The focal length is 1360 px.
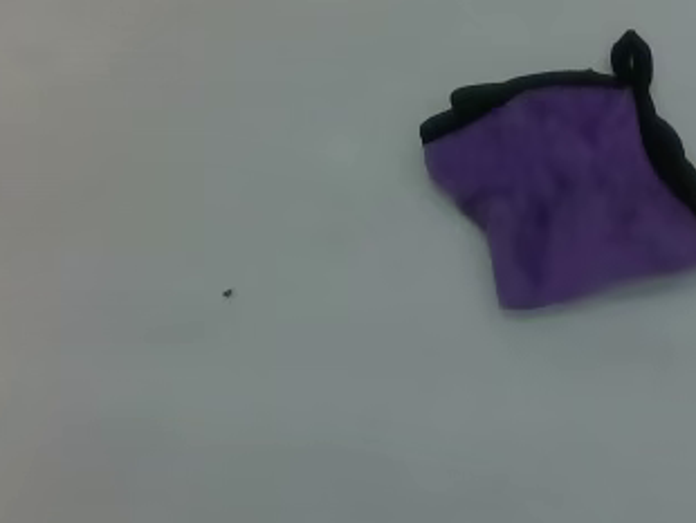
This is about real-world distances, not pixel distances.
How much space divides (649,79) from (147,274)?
0.246 metres

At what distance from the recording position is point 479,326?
56.8 cm

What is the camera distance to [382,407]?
0.552 meters

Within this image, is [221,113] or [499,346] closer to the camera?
[499,346]

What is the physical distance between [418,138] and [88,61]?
175 millimetres

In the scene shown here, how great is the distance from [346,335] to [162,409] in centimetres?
8.1

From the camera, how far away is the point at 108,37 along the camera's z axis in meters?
0.708

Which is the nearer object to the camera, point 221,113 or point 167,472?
point 167,472

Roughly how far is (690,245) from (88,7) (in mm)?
337

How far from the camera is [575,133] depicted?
2.010 ft

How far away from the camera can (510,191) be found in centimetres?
60.0

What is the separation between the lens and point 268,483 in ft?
1.769

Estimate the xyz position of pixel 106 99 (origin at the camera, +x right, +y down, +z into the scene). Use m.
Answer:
(-0.115, -0.077, 0.682)

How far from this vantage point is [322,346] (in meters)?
0.575

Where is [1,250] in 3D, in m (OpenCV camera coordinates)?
(-0.154, -0.004, 0.634)

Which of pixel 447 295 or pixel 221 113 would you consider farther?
pixel 221 113

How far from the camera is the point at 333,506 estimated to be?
1.733ft

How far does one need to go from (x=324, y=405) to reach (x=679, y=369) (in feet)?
0.475

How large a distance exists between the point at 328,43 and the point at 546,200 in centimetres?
15.3

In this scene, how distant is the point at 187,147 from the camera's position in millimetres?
655

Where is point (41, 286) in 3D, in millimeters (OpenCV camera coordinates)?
(-133, 12, 618)
